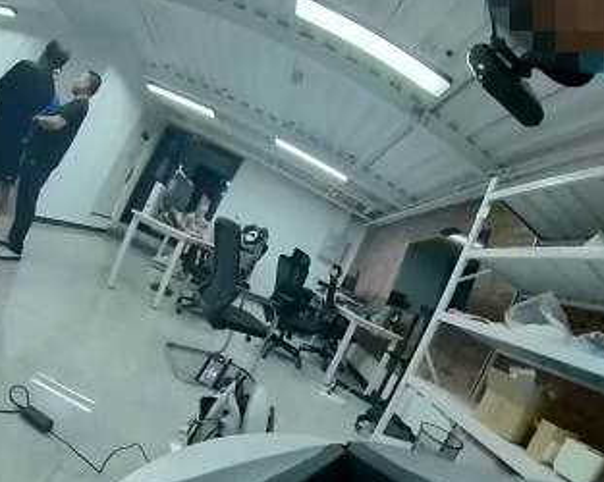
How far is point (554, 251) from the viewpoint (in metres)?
0.970

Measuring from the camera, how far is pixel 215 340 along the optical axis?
2.346 meters

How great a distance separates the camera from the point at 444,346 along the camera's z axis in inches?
83.92

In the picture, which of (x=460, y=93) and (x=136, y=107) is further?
(x=136, y=107)

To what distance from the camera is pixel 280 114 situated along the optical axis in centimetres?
412.6

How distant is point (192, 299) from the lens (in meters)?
3.015

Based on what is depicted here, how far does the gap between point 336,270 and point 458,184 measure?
76.34 inches

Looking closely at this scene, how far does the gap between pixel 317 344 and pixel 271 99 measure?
10.826ft

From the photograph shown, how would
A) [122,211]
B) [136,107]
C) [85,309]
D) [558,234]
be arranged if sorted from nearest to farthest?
[558,234] → [85,309] → [136,107] → [122,211]

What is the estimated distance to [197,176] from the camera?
16.341ft

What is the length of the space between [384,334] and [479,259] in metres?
1.382

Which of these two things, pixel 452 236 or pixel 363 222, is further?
pixel 363 222

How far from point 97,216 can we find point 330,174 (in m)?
3.999

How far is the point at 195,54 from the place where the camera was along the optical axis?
3.491 meters

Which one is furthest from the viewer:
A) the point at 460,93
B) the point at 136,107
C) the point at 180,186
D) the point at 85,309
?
the point at 136,107

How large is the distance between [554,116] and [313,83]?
2.363 m

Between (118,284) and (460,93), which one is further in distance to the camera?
(118,284)

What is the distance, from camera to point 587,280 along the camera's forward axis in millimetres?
959

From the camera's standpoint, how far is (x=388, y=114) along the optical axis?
302.0 centimetres

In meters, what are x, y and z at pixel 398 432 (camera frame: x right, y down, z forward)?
(0.689, 1.381, 1.749)

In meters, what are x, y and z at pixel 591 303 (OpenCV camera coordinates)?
(1.527, 0.262, 1.100)

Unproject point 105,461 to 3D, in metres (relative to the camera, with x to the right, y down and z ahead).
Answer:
(-0.658, 0.665, 0.684)

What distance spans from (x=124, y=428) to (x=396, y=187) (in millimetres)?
4469
